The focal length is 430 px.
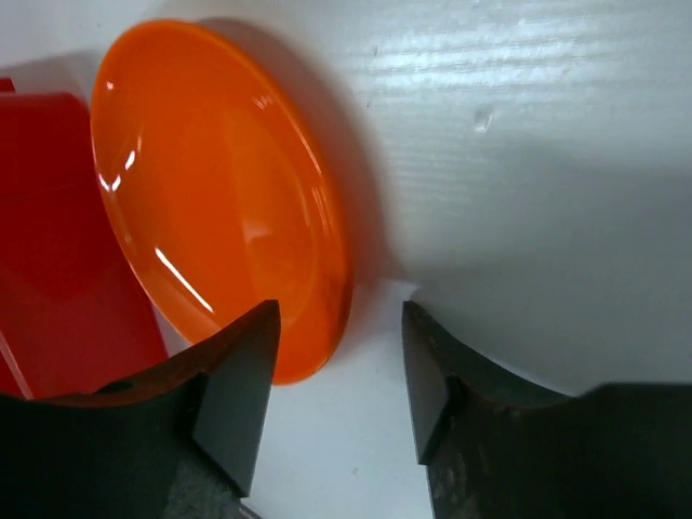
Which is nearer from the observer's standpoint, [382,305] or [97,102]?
[382,305]

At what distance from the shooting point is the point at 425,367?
0.315 ft

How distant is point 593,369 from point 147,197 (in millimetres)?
200

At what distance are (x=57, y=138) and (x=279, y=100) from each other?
142 mm

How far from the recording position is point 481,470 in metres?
0.061

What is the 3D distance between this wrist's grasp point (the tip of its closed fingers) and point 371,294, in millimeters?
15

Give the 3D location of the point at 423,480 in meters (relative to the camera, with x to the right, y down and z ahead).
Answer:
(0.016, 0.052, 0.098)

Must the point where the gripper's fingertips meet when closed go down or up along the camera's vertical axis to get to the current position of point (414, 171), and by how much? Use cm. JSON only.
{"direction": "up", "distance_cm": 4.5}

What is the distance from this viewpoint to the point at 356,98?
0.130 metres

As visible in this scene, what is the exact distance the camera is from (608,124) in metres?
0.096

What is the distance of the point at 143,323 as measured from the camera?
25.3 cm

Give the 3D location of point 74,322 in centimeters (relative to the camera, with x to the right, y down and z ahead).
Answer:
(-14.5, 3.4, 21.6)

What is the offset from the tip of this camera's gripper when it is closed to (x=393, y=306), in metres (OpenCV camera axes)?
(0.019, -0.001, 0.004)

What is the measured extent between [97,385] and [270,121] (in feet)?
0.603

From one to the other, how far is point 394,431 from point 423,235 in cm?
9.3

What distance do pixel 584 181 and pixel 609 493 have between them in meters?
0.087

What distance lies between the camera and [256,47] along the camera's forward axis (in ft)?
0.472

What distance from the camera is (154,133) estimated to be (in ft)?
0.613

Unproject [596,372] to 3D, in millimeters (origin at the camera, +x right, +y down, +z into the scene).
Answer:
(68, 33, 119)

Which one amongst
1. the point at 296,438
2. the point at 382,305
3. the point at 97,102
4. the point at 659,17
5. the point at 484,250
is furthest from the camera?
the point at 296,438

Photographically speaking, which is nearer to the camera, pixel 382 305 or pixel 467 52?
pixel 467 52

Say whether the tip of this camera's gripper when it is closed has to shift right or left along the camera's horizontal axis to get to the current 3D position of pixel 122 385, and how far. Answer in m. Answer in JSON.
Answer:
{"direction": "left", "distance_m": 0.036}

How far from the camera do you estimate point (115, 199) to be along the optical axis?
209 mm

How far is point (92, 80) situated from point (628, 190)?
0.237 meters

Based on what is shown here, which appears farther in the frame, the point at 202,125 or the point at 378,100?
the point at 202,125

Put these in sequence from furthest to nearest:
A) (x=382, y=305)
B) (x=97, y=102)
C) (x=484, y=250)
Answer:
(x=97, y=102) > (x=382, y=305) > (x=484, y=250)

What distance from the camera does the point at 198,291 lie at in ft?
0.702
